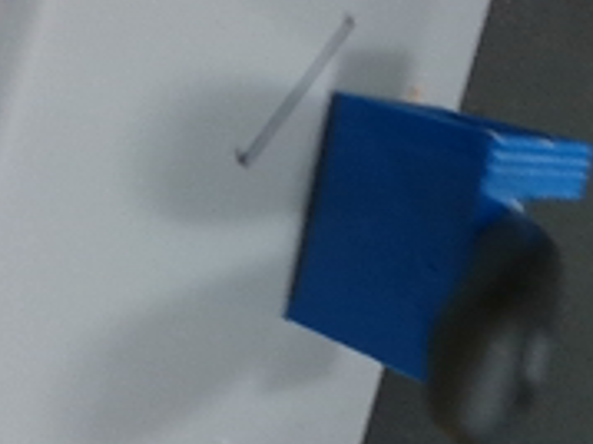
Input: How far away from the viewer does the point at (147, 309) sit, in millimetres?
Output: roughly 165 millimetres
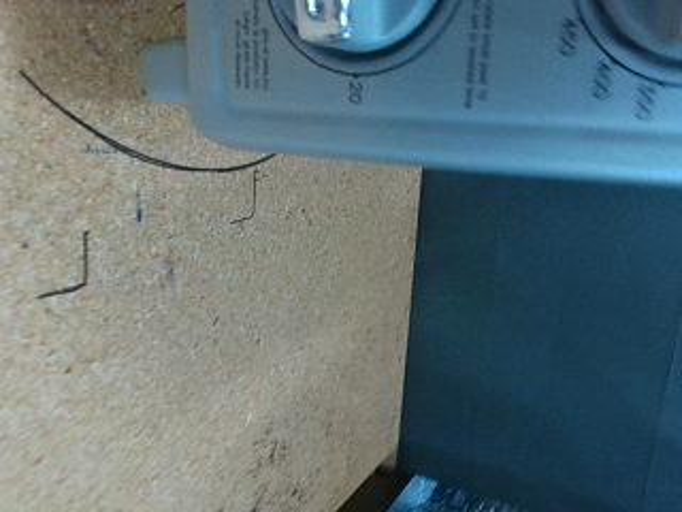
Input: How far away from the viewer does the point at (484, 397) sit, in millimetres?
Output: roughly 518 millimetres
